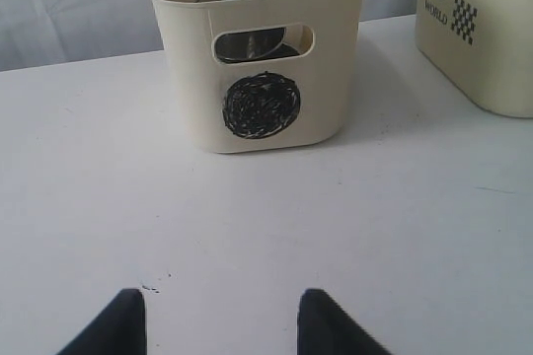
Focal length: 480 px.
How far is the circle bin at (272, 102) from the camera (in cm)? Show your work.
True size ~ 15.5 cm
Edges: (169, 66), (352, 66)
Apparent size = 352 - 169 = 183 px
Distance = focal length * true size / apparent size = 480 * 15.5 / 183 = 40.7 cm
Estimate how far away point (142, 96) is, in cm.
58.5
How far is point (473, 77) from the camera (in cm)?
46.5
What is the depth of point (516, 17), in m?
0.394
